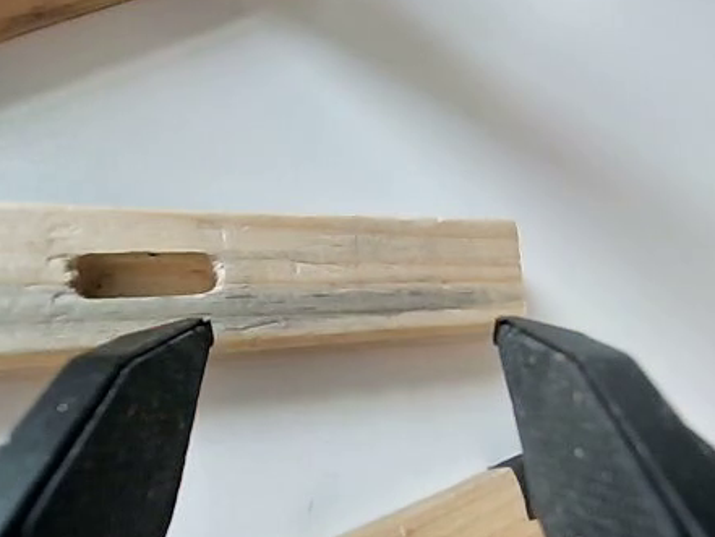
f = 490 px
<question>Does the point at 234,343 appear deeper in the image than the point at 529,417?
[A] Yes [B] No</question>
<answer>A</answer>
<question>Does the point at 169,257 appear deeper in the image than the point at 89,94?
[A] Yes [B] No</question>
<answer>B</answer>
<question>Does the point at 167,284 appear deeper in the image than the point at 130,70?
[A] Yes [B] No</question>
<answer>B</answer>
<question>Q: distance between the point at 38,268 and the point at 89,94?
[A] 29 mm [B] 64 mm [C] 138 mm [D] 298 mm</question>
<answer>B</answer>
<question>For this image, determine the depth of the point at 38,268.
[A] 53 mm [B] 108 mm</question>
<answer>B</answer>
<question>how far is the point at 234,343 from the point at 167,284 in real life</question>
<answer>21 mm</answer>
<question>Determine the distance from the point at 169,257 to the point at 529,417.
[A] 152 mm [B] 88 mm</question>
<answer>B</answer>
